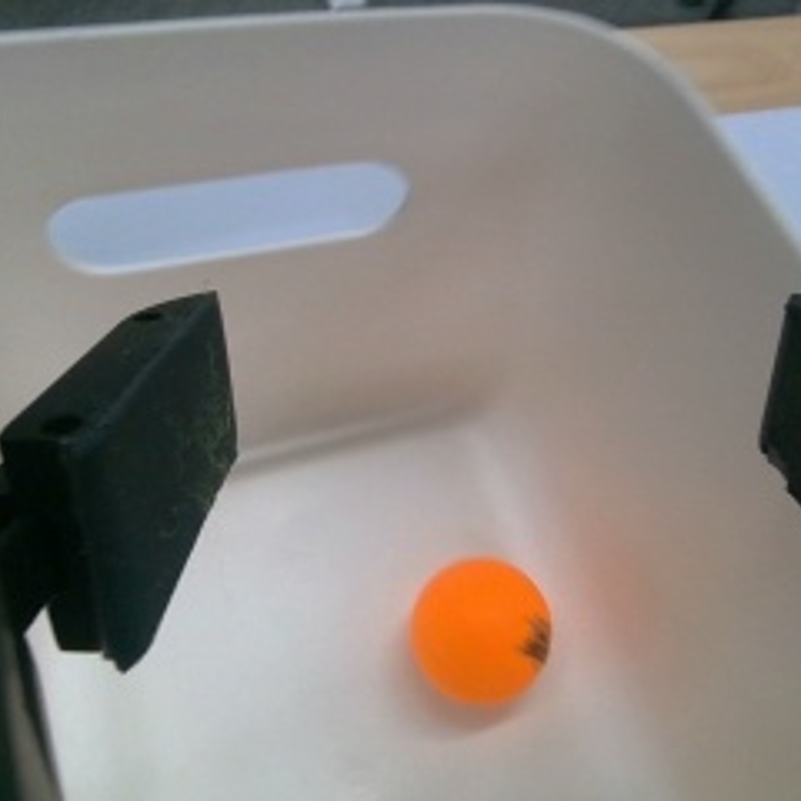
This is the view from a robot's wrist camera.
Input: For this image, determine the depth of the white bin. (Unit: centimetres) Tell me briefly.
Output: I'd say 24.0 centimetres.
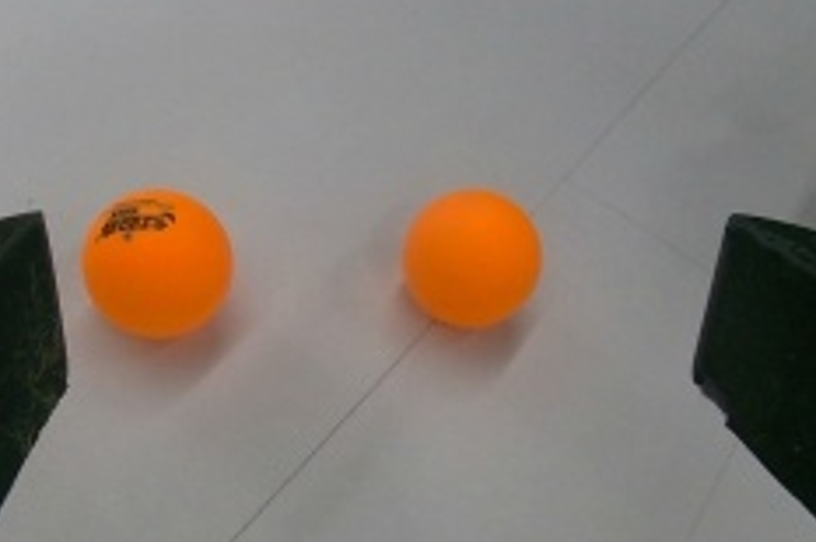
Input: For this image, determine the depth of the orange ball at <155, 257>. (Unit: centimetres) Tell me briefly.
Output: I'd say 18.7 centimetres.
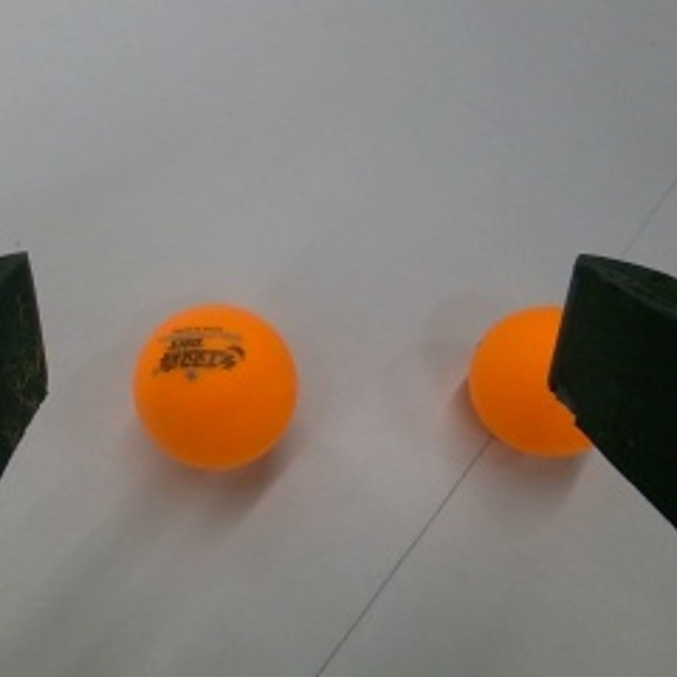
Input: For this image, determine the depth of the orange ball at <215, 370>. (Unit: centimetres) Tell me briefly.
Output: I'd say 13.1 centimetres.
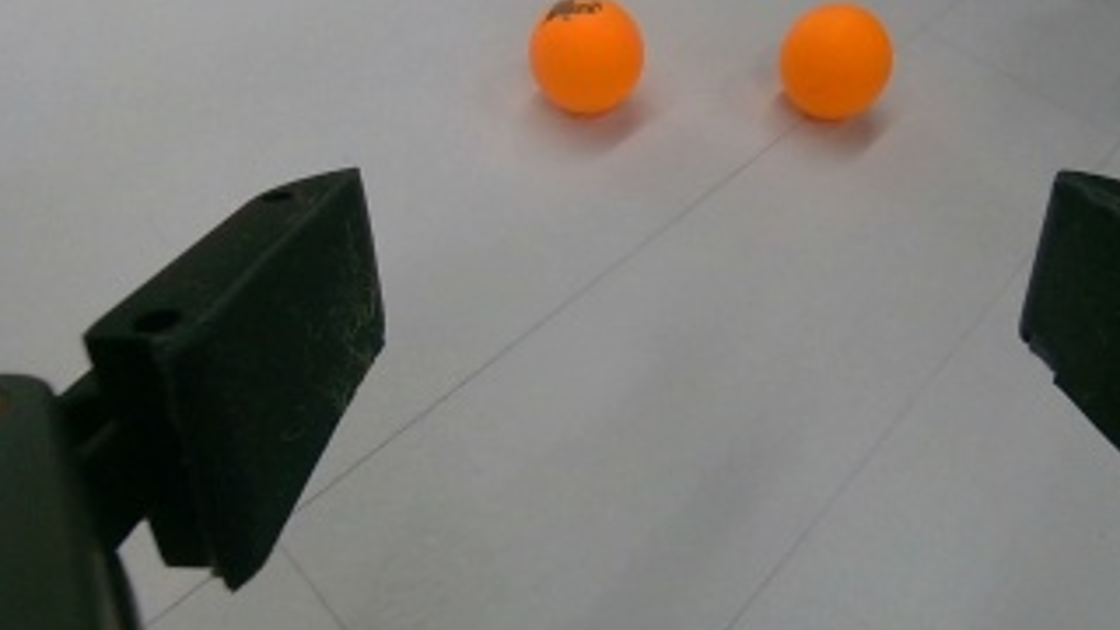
Input: For this image, determine the depth of the orange ball at <586, 36>. (Unit: centimetres) Tell me briefly.
Output: I'd say 24.7 centimetres.
